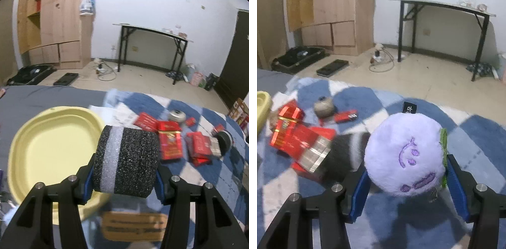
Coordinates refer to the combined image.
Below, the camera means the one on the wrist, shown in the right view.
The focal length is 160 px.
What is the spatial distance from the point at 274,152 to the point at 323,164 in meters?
0.162

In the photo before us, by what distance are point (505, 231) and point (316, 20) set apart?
8.358 ft

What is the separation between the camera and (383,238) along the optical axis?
0.159 metres

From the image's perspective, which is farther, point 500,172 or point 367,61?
point 367,61

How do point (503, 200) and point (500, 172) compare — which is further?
point (500, 172)

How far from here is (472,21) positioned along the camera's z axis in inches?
51.94

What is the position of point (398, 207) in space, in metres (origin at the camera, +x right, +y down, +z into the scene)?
(0.019, 0.108, 0.186)

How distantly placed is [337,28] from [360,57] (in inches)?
21.42

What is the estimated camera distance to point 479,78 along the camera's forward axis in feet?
4.770

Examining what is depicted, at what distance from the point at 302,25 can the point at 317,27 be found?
1.191ft

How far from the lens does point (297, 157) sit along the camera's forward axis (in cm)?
20.9

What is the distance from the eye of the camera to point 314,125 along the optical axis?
0.320 metres

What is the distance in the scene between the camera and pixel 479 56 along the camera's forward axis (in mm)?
1208

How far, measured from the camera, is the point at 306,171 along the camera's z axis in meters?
0.208

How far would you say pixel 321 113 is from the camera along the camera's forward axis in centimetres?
31.6

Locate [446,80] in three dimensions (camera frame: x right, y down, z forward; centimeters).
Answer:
(62.6, -43.5, 141.7)

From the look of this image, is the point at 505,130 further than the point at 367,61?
No
